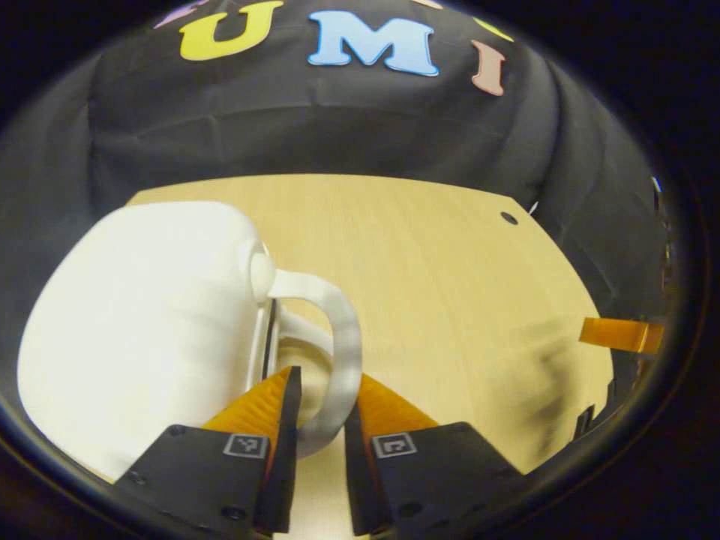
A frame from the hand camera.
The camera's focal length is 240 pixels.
Of the point at [370, 281] and the point at [220, 129], which one is farther from the camera?
A) the point at [220, 129] B) the point at [370, 281]
-> A
Which is farther away in this picture, the point at [379, 327] or the point at [452, 119]?
A) the point at [452, 119] B) the point at [379, 327]
-> A
Let me know the depth of the point at [473, 406].
A) 13.7 cm B) 22.8 cm
-> B
What is the distance between the camera and the point at [295, 228]?
A) 79.8 cm B) 22.1 cm C) 42.0 cm D) 151.4 cm
-> C
Find the depth of the point at [482, 284].
A) 164.8 cm B) 78.8 cm C) 37.7 cm
-> C
Length of the straight line joining the point at [473, 406] and the point at [482, 284]?
A) 22.7 cm B) 12.1 cm C) 42.4 cm
-> A
